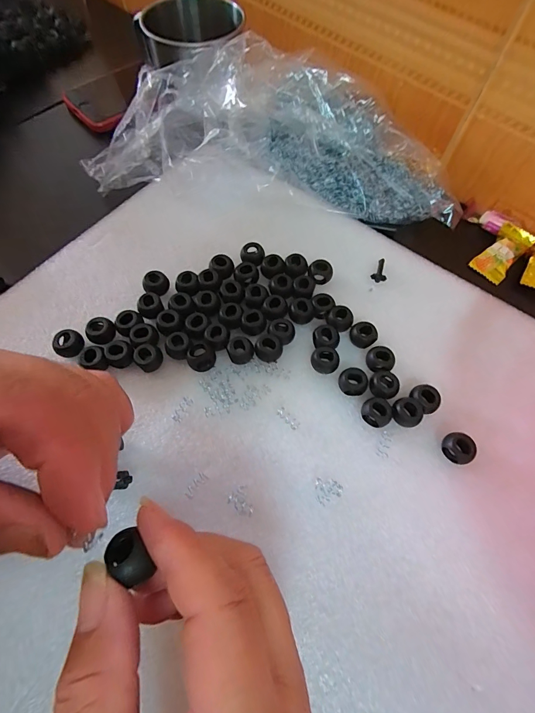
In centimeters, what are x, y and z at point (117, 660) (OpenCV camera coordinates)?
(-4.2, 8.4, 9.7)

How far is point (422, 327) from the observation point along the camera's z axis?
0.248m

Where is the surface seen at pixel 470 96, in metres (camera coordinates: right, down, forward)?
(0.152, -0.195, 0.264)

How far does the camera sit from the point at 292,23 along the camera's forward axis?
31.6 cm

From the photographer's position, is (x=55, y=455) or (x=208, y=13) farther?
(x=208, y=13)

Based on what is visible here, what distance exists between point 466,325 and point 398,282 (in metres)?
0.056

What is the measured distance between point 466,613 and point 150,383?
0.695 feet

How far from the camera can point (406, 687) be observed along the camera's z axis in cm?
16.5

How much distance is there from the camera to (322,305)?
0.779ft

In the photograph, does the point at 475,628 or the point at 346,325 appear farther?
the point at 346,325

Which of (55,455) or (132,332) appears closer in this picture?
(55,455)

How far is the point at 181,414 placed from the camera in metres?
0.212

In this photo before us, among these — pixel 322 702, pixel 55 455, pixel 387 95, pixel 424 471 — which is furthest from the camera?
pixel 387 95

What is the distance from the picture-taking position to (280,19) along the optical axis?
32.3 centimetres

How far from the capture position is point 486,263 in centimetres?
27.9

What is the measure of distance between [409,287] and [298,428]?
0.137 m

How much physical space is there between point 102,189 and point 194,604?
0.302 metres

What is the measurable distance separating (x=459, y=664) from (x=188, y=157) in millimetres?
351

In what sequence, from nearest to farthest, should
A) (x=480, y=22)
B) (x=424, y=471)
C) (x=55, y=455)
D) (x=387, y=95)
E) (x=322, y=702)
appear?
(x=55, y=455)
(x=322, y=702)
(x=424, y=471)
(x=480, y=22)
(x=387, y=95)

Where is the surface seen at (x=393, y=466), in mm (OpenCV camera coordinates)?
(74, 64, 205)

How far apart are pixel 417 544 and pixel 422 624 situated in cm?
3.5

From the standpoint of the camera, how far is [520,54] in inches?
9.12

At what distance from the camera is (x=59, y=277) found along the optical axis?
25.3 cm
